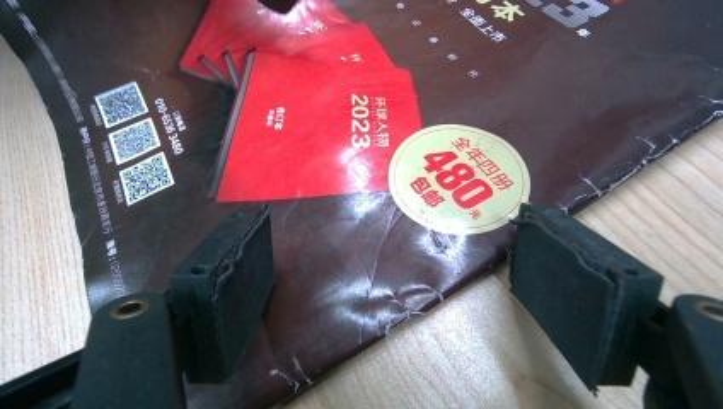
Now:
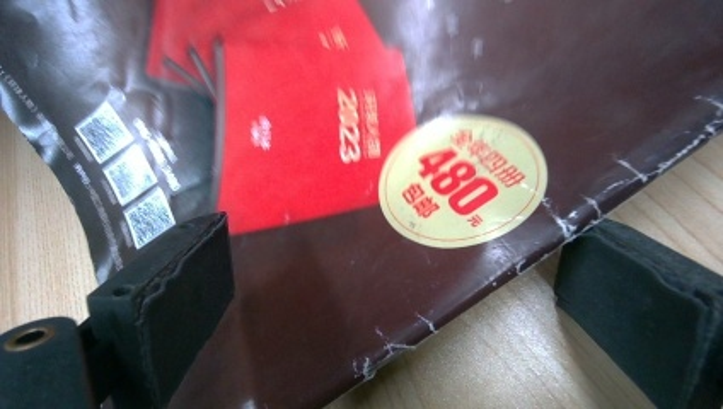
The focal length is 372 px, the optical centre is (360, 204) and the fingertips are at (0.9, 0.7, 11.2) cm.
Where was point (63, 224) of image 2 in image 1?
[44, 169]
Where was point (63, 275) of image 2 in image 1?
[44, 218]
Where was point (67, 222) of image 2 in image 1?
[49, 168]
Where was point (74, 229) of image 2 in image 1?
[57, 175]
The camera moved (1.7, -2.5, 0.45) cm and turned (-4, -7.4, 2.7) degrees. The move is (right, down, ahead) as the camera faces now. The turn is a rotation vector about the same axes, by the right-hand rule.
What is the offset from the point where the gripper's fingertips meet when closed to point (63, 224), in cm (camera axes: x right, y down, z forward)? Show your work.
In image 1: (44, 169)
Lens distortion: small
Without the rotation = (44, 169) rotated by (4, 7.4, -2.7) degrees = (115, 160)
Parallax in y = 160 − 224 = -64 px
Pixels from centre = 160 − 204 = -44 px
Depth = (focal length × move down − pixels from centre × move ahead) / parallax = (372 × (-2.5) − (-44) × 0.45) / (-64) = (-930 − (-19.8)) / (-64) = -910.2 / (-64) = 14.2 cm
Right of the camera ≈ -11.5 cm
Down from the camera ≈ 0.8 cm
Offset = (right, down, depth) − fingertips = (-11.5, 0.8, 14.2) − (0.9, 0.7, 11.2) = (-12.4, 0.1, 3.0) cm
Would the fingertips close on that exact spot? no
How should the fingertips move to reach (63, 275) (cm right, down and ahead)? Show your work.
In image 1: (44, 218)
Lens distortion: small
Without the rotation = (44, 218) rotated by (4, 7.4, -2.7) degrees = (120, 204)
Parallax in y = 204 − 275 = -71 px
Pixels from centre = 204 − 204 = 0 px
Depth = (focal length × move down − pixels from centre × move ahead) / parallax = (372 × (-2.5) − 0 × 0.45) / (-71) = (-930 − 0) / (-71) = -930 / (-71) = 13.1 cm
Right of the camera = (x − centre x) × depth / focal length = (63 − 360) × 13.1 / 372 = -10.5 cm
Down from the camera = (y − centre y) × depth / focal length = (275 − 204) × 13.1 / 372 = 2.5 cm
Offset = (right, down, depth) − fingertips = (-10.5, 2.5, 13.1) − (0.9, 0.7, 11.2) = (-11.4, 1.8, 1.9) cm
Would the fingertips close on that exact spot? no
